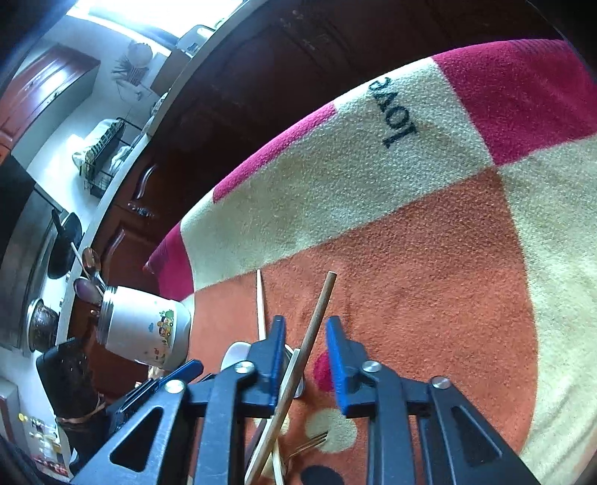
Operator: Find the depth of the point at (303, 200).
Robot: 17.3 centimetres
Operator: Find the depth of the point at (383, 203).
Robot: 13.6 centimetres
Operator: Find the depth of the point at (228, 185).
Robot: 21.8 centimetres
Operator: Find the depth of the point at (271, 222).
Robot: 19.7 centimetres
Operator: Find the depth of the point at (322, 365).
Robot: 13.8 centimetres
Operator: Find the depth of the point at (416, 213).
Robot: 12.1 centimetres
